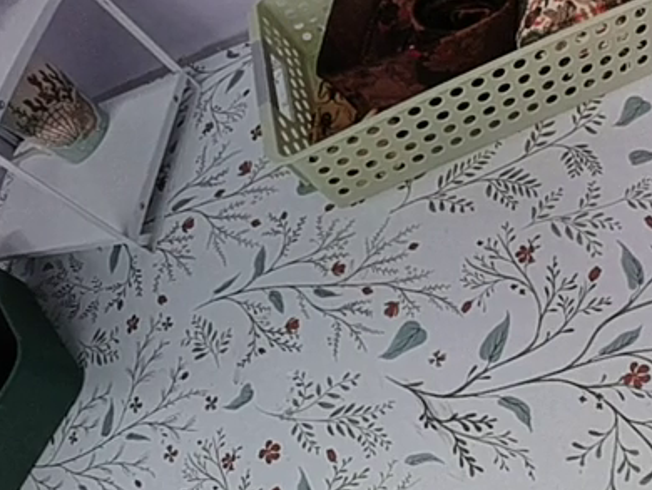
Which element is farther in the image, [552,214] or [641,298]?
[552,214]

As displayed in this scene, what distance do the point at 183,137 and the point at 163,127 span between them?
36 mm

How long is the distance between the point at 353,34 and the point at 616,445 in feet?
1.213

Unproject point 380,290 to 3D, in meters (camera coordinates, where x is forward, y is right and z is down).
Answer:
(0.392, 0.037, 0.031)

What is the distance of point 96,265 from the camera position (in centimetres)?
56.3

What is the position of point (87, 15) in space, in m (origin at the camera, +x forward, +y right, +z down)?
(0.620, -0.289, -0.283)

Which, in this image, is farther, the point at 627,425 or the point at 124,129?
the point at 124,129

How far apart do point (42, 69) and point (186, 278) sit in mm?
271

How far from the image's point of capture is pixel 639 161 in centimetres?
33.7

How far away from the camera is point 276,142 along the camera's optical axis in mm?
383

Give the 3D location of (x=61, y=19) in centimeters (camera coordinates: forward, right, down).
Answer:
(62.6, -33.0, -28.6)

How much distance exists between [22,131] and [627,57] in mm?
561

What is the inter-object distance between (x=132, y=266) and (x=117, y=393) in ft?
0.419

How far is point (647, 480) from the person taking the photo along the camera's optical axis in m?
0.258

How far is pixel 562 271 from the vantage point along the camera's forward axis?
1.098ft

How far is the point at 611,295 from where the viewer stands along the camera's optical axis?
31.3 centimetres

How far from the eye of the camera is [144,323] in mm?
490

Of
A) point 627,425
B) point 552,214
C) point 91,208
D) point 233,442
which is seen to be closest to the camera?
point 627,425

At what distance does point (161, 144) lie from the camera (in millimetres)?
545

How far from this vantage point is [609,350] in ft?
0.986

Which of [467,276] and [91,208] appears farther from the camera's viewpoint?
[91,208]

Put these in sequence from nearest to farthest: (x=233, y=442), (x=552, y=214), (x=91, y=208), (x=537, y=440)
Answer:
(x=537, y=440) < (x=552, y=214) < (x=233, y=442) < (x=91, y=208)

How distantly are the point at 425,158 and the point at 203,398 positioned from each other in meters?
0.246
